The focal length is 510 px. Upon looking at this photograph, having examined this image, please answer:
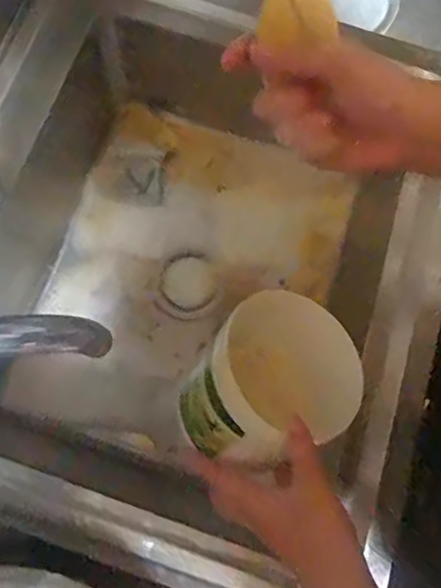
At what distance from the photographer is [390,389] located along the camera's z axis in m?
0.552

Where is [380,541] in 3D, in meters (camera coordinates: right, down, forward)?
(0.149, 0.227, 0.522)

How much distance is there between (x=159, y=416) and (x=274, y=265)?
266mm

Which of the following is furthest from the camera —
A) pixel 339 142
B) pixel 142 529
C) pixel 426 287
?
pixel 426 287

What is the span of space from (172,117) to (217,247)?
21.4 cm

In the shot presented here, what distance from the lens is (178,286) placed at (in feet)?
2.464

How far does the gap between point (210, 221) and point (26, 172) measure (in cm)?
27.5

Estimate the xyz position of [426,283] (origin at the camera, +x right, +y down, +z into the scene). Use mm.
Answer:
(221, -13, 560)

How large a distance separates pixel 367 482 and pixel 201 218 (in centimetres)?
40.9

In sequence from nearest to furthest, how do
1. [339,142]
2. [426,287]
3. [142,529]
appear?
[339,142]
[142,529]
[426,287]

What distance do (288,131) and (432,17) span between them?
0.625m

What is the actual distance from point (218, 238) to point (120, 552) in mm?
418

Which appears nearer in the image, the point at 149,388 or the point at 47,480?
the point at 47,480

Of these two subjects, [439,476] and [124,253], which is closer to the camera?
[439,476]

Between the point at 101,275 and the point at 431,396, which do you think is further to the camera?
the point at 101,275

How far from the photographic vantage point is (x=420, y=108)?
30.0 centimetres

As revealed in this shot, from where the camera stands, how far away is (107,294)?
723mm

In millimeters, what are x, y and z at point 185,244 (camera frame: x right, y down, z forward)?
(-52, -75, 755)

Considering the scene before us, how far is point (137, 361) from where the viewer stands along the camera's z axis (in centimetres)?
72.5

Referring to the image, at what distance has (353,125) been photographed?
30.7cm

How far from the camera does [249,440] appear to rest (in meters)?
0.394

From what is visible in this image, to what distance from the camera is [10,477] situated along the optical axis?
0.491 m

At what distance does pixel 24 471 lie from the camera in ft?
1.633
